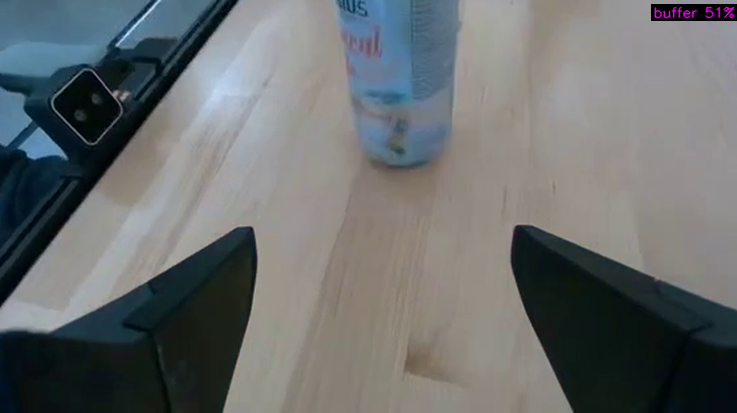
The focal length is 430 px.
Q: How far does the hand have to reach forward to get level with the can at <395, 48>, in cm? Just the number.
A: 10.2
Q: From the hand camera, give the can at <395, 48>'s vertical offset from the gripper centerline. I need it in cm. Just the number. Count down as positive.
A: -4.1
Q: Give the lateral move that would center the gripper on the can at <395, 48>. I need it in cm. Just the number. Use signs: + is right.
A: 1.2
